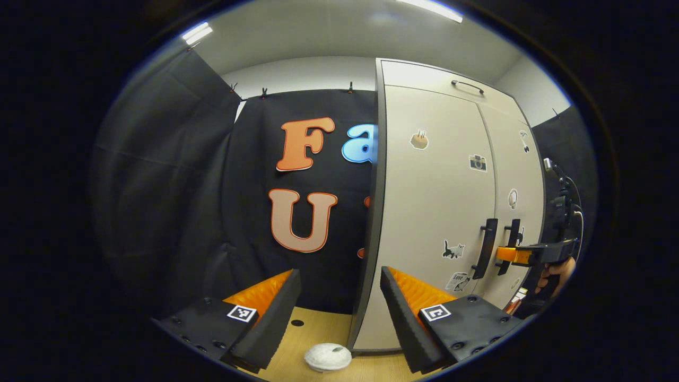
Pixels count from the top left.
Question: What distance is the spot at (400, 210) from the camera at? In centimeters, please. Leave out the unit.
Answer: 29.0

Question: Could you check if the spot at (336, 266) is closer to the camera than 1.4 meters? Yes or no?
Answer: yes

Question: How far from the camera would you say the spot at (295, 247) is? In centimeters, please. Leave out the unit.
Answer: 73.4

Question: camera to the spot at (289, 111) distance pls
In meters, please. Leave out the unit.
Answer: 0.806

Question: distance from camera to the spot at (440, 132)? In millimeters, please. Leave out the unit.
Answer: 290

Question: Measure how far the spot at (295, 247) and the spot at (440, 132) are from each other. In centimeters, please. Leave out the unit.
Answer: 74.8

